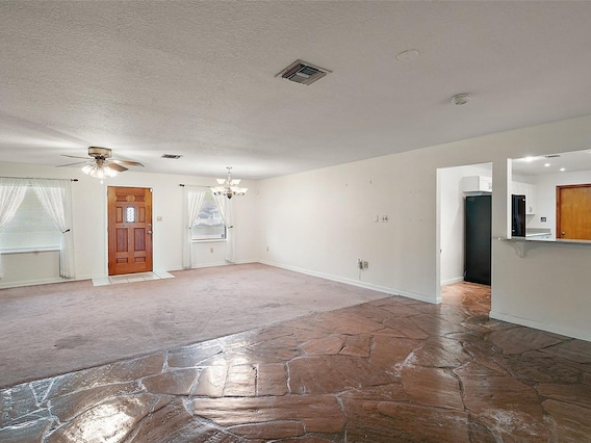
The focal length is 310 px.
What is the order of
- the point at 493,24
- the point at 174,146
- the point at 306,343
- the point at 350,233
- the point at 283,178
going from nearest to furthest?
the point at 493,24 → the point at 306,343 → the point at 174,146 → the point at 350,233 → the point at 283,178

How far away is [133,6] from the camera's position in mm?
1602

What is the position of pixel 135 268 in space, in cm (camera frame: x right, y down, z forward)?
(-391, 116, 772)

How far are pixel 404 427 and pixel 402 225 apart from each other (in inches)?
147

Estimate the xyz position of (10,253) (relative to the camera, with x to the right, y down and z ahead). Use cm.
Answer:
(-569, 64, 636)

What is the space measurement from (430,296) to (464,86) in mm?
3380

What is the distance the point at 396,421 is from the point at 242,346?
5.81ft

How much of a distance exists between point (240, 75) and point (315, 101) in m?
0.82

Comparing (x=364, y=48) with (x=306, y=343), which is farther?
(x=306, y=343)

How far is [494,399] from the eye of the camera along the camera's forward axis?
2323 mm

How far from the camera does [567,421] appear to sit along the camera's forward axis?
2066 millimetres

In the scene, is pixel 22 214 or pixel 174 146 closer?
pixel 174 146

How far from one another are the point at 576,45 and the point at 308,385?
3057 mm

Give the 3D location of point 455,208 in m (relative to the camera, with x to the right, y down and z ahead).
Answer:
(3.24, -0.26, 6.26)

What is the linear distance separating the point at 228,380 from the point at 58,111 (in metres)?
3.10

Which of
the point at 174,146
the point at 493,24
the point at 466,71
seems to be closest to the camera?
the point at 493,24

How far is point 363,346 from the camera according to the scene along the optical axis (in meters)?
3.32

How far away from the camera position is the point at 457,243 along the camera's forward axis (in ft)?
20.8

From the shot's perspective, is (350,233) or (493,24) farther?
(350,233)

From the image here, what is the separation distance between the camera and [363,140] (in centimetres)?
450

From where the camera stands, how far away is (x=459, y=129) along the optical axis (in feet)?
12.7

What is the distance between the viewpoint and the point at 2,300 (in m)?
5.38

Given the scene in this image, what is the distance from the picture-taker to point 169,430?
2068 millimetres
